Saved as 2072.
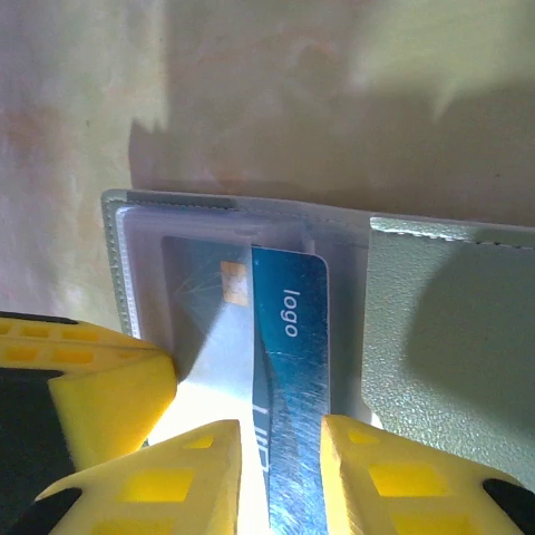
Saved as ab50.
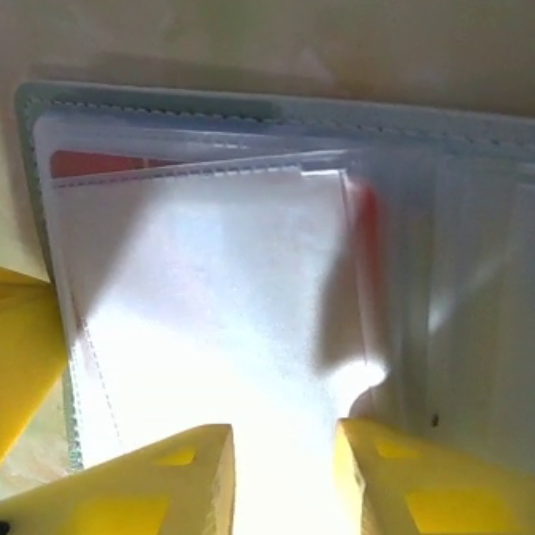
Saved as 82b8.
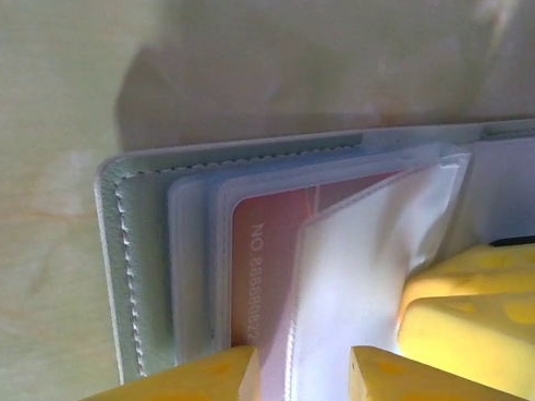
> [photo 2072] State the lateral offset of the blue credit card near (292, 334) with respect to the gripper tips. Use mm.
3 millimeters to the right to line up with the blue credit card near (292, 334).
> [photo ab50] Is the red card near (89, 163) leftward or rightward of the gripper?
left
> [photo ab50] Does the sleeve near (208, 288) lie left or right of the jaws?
Hmm, left.
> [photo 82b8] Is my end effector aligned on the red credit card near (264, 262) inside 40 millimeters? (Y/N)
Y
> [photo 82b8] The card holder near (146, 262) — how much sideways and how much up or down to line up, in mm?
The move is 30 millimeters to the left and 23 millimeters up.
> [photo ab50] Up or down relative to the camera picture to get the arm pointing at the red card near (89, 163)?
Move up in the image.
